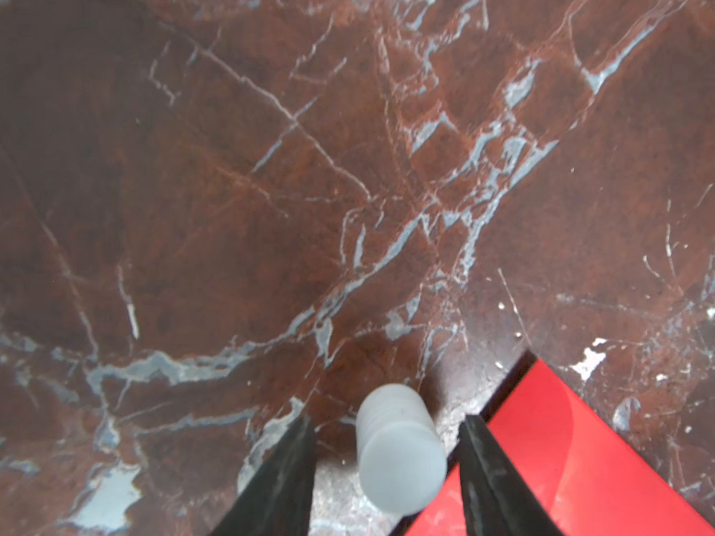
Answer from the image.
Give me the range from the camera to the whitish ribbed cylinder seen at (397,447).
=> ~85 millimeters
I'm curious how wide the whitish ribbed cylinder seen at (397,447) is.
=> ~22 millimeters
